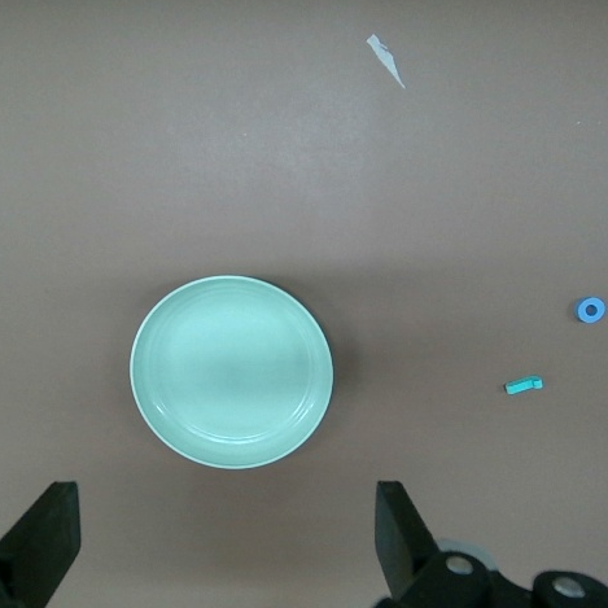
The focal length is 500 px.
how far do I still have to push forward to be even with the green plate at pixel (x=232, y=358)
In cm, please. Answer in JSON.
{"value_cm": 34.5}

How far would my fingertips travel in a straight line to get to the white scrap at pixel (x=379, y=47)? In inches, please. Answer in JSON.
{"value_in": 16.7}

